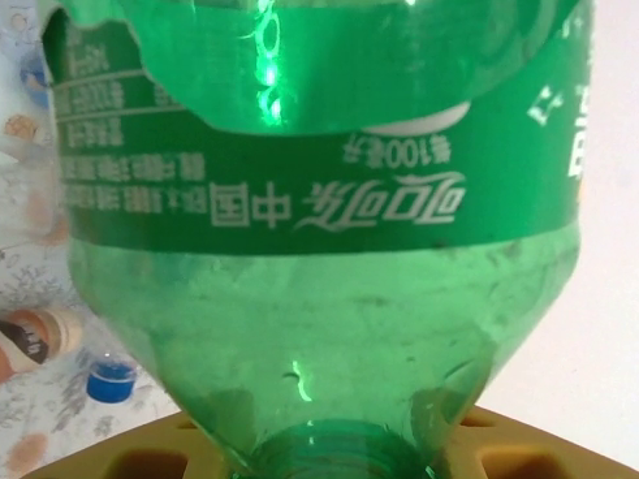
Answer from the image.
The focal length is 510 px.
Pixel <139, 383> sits forty-five centimetres from the camera.
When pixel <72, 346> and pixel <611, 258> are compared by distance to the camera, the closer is pixel <72, 346>.
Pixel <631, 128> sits fifty-four centimetres from the camera.
